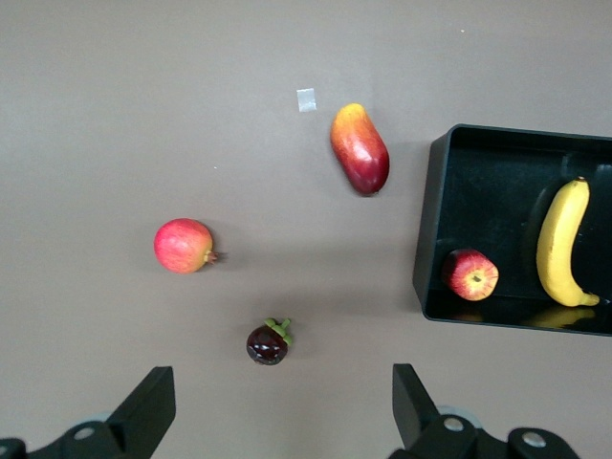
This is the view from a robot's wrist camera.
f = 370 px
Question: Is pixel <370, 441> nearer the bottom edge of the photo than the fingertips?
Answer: Yes.

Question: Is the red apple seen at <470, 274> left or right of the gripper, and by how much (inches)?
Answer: About 8.9 in right.

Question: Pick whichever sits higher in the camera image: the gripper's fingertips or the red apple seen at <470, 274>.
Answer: The red apple seen at <470, 274> is higher in the camera image.

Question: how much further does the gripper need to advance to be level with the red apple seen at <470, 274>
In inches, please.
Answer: 12.9 in along the approach axis.

